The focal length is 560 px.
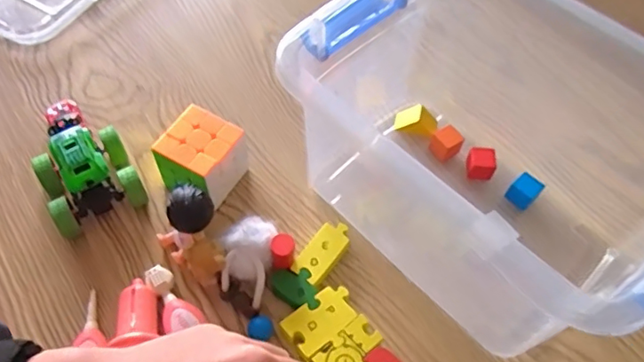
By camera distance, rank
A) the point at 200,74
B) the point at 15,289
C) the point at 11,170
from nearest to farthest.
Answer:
the point at 15,289 → the point at 11,170 → the point at 200,74

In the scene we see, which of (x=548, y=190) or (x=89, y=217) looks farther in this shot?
(x=548, y=190)

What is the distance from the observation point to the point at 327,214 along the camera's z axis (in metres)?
0.481

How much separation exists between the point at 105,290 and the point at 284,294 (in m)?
0.148

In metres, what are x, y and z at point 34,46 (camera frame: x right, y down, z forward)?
(-0.307, -0.144, 0.570)

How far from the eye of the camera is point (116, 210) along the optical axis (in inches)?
18.28

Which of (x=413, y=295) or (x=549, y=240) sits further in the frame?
(x=549, y=240)

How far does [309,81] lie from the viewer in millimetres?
403

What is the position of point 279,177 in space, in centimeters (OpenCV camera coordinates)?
(-3.9, -0.3, 50.1)

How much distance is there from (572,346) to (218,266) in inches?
10.54

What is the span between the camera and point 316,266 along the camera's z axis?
17.29 inches

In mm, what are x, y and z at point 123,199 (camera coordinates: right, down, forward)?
(-171, 16, 465)

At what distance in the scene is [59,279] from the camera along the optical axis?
442 mm

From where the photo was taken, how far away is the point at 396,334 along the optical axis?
1.407ft

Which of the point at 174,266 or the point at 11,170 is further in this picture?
the point at 11,170

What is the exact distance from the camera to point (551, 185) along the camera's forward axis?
50.6cm

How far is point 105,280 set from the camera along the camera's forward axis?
0.444 m

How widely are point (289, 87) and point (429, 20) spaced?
0.163m

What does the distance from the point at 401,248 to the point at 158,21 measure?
359 millimetres

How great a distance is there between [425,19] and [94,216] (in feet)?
1.071

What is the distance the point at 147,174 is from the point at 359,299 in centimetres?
21.7

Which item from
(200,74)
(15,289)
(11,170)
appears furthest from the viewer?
(200,74)

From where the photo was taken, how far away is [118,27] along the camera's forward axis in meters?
0.602
